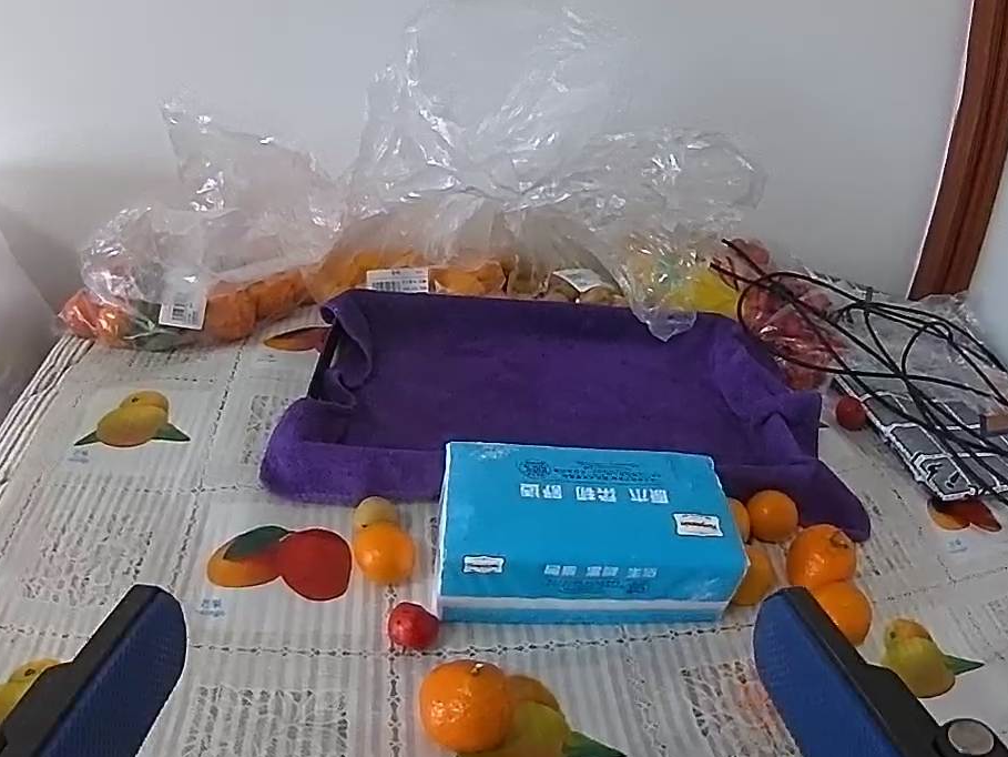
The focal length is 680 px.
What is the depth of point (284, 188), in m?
0.455
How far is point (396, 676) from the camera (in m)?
0.313
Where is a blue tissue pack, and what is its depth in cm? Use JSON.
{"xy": [548, 535], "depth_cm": 32.0}
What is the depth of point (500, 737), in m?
0.272
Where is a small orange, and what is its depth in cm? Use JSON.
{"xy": [770, 510], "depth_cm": 38.9}
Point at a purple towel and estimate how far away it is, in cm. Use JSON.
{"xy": [418, 374], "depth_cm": 52.2}
